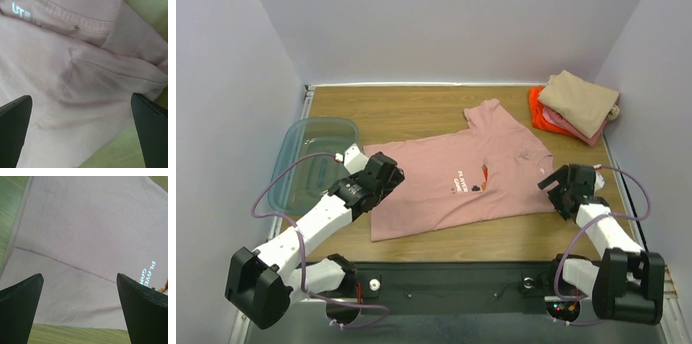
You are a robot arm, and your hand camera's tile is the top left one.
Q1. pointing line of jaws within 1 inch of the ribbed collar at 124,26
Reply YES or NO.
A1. NO.

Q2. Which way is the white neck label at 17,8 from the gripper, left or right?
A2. Left.

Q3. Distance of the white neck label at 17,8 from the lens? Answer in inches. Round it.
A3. 7 inches.

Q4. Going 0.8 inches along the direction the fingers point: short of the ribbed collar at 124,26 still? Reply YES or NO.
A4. YES.

